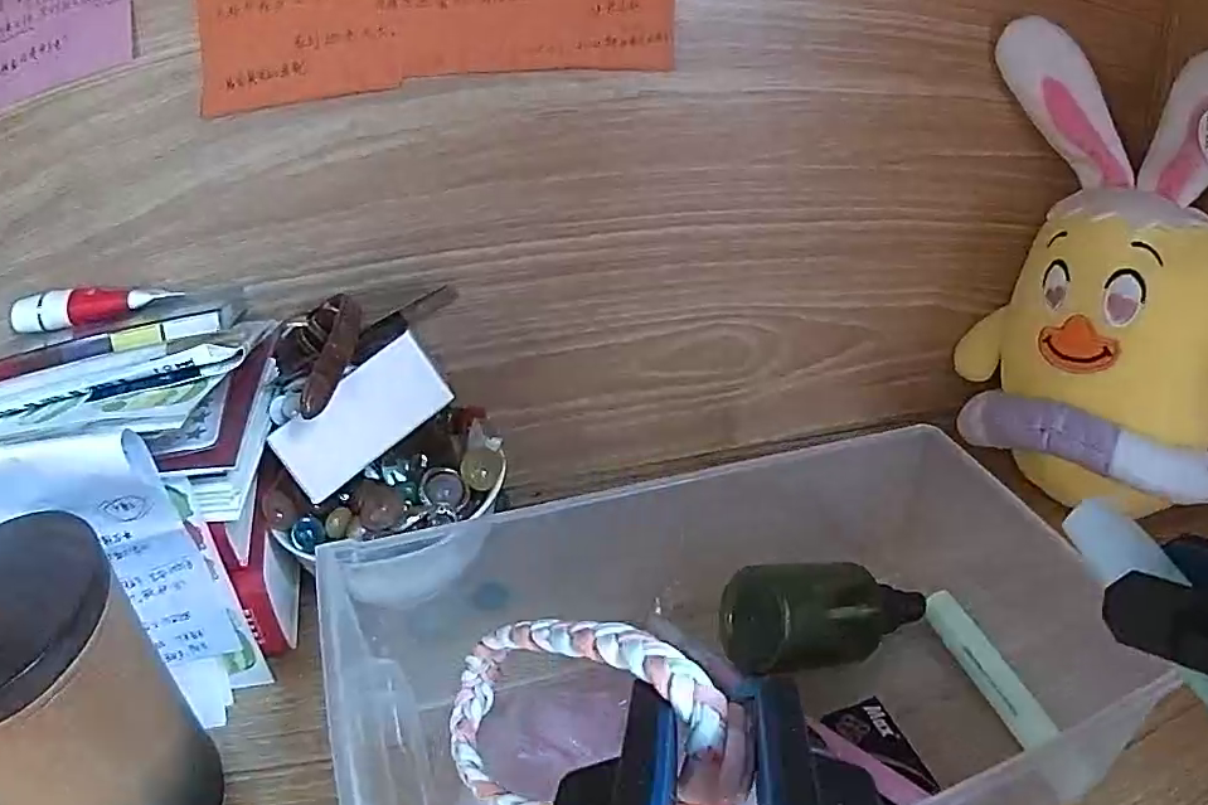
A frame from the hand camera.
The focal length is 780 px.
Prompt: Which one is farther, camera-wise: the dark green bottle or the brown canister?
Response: dark green bottle

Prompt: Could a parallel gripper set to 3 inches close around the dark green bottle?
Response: Yes.

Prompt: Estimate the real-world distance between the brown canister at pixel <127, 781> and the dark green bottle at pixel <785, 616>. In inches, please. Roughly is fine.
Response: 9

